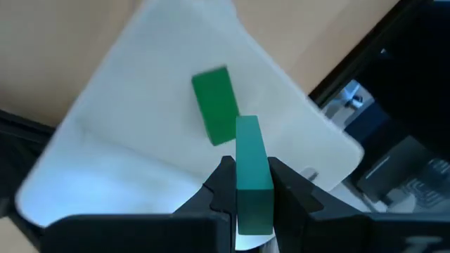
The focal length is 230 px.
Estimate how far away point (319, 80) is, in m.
0.234
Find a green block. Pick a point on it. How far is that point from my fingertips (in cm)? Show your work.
Where the fingertips would meet: at (248, 168), depth ≈ 11.0 cm
Green block: at (211, 83), depth ≈ 18.0 cm
Forward = object depth − fingertip depth = 18.0 − 11.0 = 7.0 cm
Right of the fingertips ≈ -2.2 cm
Down from the fingertips ≈ -5.5 cm
Straight-line distance = √(forward² + right² + down²) = √(7.0² + (-2.2)² + (-5.5)²) = 9.2 cm
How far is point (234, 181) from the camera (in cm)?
7.9
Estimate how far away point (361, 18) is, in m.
0.207
